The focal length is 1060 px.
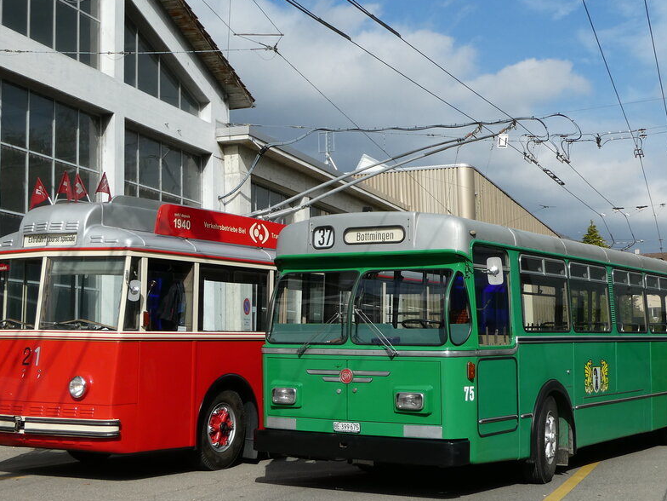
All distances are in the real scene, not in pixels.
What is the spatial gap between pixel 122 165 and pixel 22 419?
11.8 meters

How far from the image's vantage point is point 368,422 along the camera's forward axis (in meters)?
10.5

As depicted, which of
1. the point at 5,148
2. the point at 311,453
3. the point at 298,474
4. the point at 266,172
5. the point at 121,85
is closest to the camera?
the point at 311,453

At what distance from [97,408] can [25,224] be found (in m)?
2.46

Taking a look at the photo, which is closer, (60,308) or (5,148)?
(60,308)

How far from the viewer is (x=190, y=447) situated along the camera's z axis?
12.4 metres

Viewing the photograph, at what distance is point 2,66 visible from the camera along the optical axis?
18782mm

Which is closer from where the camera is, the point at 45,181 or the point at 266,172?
the point at 45,181

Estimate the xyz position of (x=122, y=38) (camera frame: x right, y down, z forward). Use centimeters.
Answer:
(-468, -468, 2341)

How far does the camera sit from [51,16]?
21078 mm

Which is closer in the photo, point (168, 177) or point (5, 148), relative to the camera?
point (5, 148)

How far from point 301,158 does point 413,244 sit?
20.3m

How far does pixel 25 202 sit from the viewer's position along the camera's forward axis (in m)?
19.9

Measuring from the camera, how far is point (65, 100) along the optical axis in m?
21.1

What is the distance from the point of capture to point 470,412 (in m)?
10.2

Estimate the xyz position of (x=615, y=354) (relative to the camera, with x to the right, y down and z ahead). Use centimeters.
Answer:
(376, 139, 1412)

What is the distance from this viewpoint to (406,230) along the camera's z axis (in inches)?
419

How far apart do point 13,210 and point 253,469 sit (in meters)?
8.68

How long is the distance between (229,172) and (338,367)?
678 inches

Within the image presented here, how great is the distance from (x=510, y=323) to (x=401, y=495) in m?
2.11

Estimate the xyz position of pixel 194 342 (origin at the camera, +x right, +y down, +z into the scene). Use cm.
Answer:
(-163, 108, 1248)

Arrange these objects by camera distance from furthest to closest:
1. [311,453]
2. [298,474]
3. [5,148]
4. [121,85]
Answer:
[121,85], [5,148], [298,474], [311,453]

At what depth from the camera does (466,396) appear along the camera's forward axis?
10144 mm
